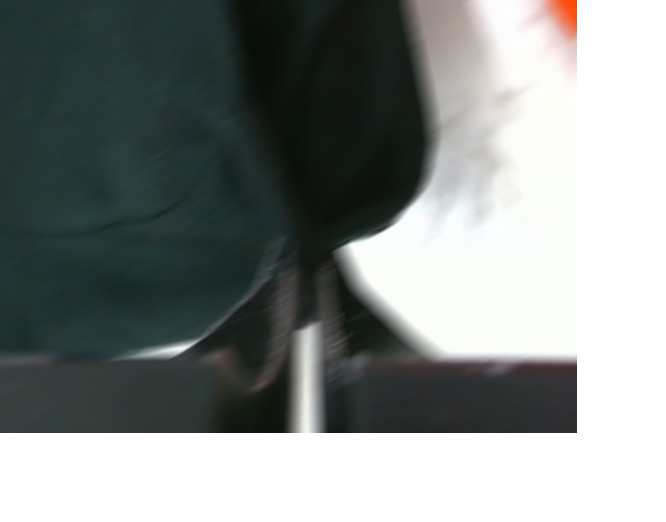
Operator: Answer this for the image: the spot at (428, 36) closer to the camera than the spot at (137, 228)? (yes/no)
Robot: yes
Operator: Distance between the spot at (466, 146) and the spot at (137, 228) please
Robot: about 5.1 inches
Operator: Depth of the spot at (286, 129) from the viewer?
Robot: about 7.4 inches
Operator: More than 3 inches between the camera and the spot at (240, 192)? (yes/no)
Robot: yes
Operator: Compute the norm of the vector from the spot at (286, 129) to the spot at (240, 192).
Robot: about 1.1 inches
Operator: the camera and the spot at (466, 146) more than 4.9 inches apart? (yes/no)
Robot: yes
